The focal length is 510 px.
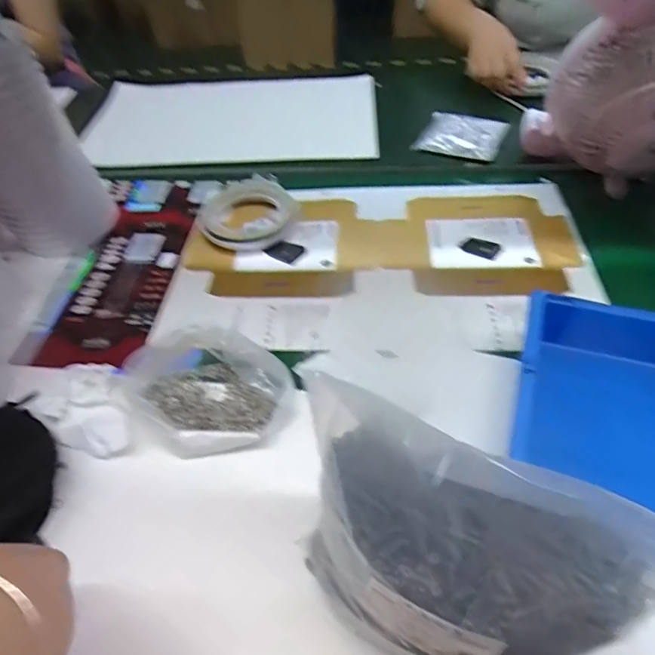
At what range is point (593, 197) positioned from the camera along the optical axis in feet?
2.512

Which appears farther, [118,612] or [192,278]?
[192,278]

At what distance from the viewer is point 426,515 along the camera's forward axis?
0.252 metres

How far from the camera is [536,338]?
0.440 m

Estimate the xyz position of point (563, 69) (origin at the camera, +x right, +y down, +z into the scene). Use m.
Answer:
(0.283, -0.310, 0.610)

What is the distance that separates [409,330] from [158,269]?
12.81 inches

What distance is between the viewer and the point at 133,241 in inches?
26.35

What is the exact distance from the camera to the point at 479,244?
0.632 meters

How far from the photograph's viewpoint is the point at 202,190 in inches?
28.87

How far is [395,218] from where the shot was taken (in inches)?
27.30

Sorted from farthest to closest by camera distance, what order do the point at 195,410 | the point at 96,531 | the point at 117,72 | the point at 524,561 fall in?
the point at 117,72 → the point at 195,410 → the point at 96,531 → the point at 524,561

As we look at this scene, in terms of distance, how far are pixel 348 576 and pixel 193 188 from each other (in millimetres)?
604

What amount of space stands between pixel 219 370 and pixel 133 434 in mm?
102

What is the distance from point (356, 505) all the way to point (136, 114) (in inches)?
28.28

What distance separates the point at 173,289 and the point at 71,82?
1.848 ft

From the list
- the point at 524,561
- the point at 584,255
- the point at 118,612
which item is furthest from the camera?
the point at 584,255

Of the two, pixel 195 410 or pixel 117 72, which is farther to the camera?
pixel 117 72

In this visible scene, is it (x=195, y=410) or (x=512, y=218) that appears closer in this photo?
(x=195, y=410)

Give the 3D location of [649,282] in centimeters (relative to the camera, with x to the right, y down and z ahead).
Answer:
(38.0, -5.3, 60.1)

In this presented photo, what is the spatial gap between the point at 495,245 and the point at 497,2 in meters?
0.591

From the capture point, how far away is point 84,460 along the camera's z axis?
453 millimetres

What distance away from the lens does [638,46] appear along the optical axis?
54.7 cm

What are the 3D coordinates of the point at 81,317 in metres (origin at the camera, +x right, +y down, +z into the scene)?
(-0.290, -0.012, 0.599)
